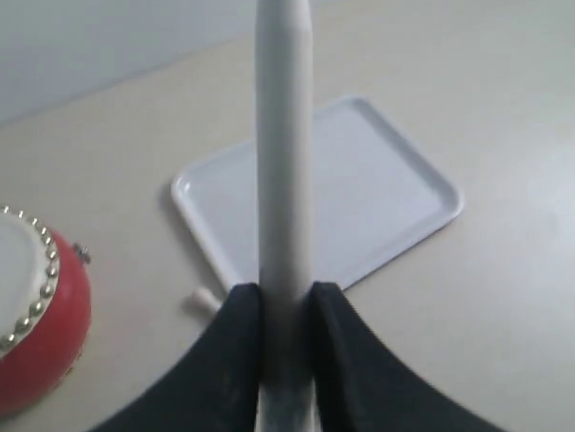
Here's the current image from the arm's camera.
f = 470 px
[request] Would you say point (35, 29) is behind point (291, 196), depth-wise, from the camera's view?
[reply] Yes
[request] I need to know which of point (505, 159) and point (1, 49) is farther from the camera.
[reply] Point (505, 159)
[request] What depth would a depth sensor at the camera report for point (554, 383)? Roughly is fine.
[reply] Roughly 16 inches
[request] Which of these two is further from the camera: point (296, 142), point (23, 346)?
[reply] Point (23, 346)
[request] For the log: distance between point (296, 142) and point (35, 29)? Roughly is fine.
[reply] Roughly 18 inches
[request] If you stretched a string from point (23, 346) straight to point (1, 49), how long would it be? Roughly is fine.
[reply] Roughly 12 inches
